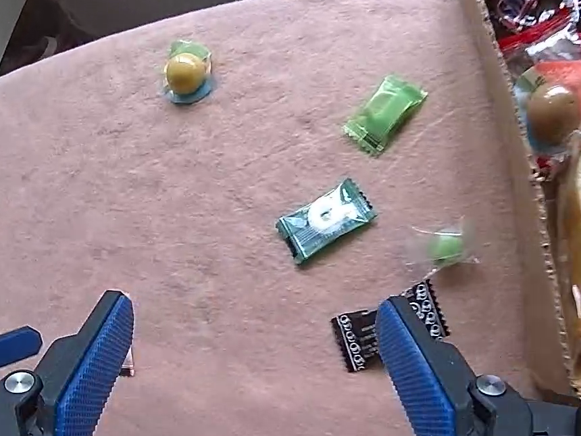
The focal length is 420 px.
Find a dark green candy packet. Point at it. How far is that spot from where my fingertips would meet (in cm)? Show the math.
Where the fingertips would meet: pixel (254, 306), depth ≈ 12.9 cm
Dark green candy packet: pixel (344, 208), depth ≈ 20.7 cm
Ahead = object depth - fingertip depth = 20.7 - 12.9 = 7.8 cm
Right of the fingertips ≈ 4.6 cm
Down from the fingertips ≈ -2.8 cm
Total distance = √(ahead² + right² + down²) = √(7.8² + 4.6² + (-2.8)²) = 9.5 cm
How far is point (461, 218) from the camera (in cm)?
18.8
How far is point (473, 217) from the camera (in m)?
0.186
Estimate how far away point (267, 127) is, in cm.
24.3
